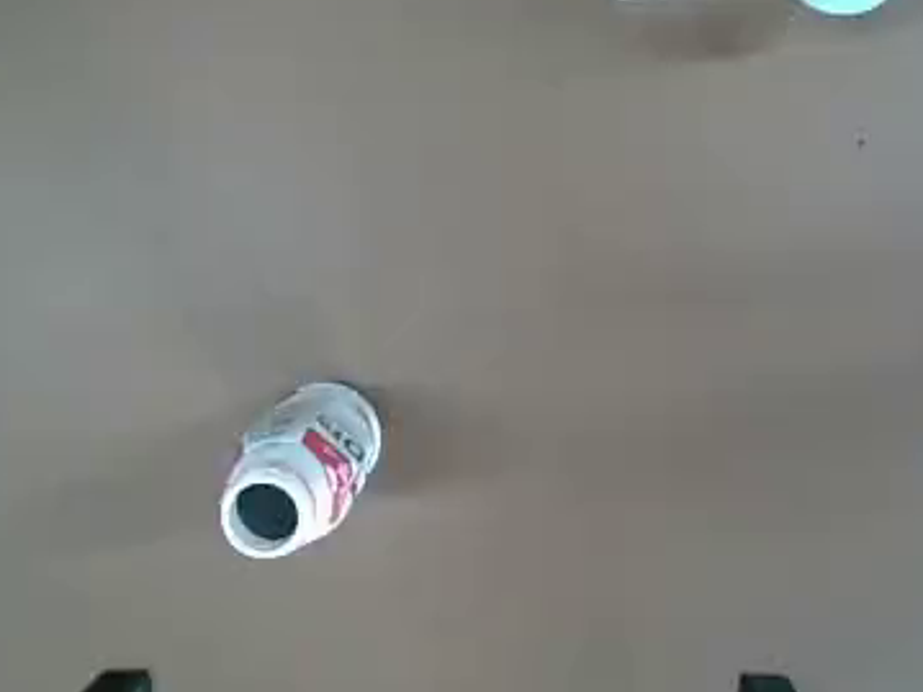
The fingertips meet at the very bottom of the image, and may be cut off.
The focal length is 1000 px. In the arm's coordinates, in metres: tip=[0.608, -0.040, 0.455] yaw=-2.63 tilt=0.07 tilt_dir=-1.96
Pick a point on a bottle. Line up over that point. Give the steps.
Bottle: at (294, 469)
Where the gripper would land: (463, 385)
Offset right in the image ~ -0.072 m
Offset up in the image ~ -0.017 m
Image right, in the arm's axes = (cos(yaw), sin(yaw)) = (cos(-2.63), sin(-2.63)) = (-0.872, -0.490)
Image up, in the arm's axes = (-sin(yaw), cos(yaw)) = (0.490, -0.872)
Move = offset right * image right + offset up * image up = -0.072 * (-0.872, -0.490) + (-0.017) * (0.490, -0.872) = (0.054, 0.050) m
Target = tip + move = (0.608, -0.040) + (0.054, 0.050) = (0.662, 0.010) m
Length of the move = sqrt(0.054**2 + 0.050**2) = 0.074 m
Lined up before the move (within 0.02 m)? 0.074 >= 0.02, so no
